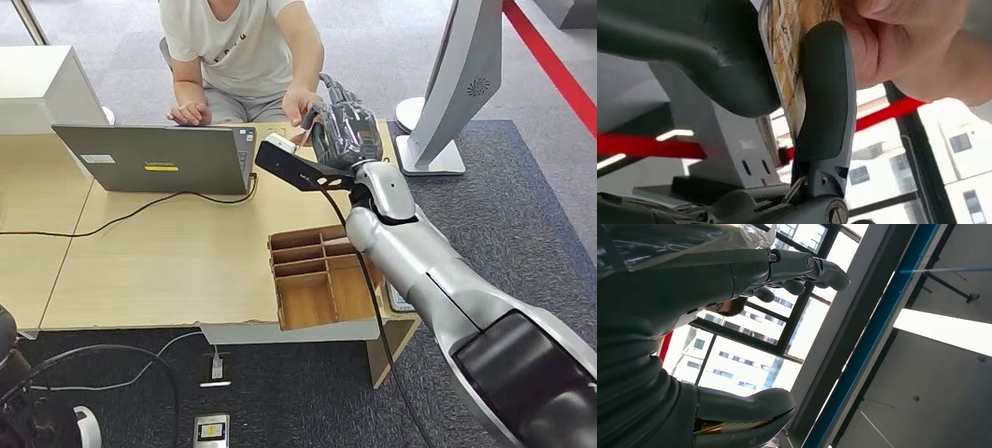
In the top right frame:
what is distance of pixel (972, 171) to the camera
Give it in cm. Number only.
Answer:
351.2
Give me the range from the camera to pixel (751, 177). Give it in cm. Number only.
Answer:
128.2
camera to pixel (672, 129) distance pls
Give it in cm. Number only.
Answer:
343.5
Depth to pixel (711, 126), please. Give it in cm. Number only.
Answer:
130.4
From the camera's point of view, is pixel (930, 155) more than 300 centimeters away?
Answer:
yes
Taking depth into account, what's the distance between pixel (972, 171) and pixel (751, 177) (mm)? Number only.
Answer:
2717
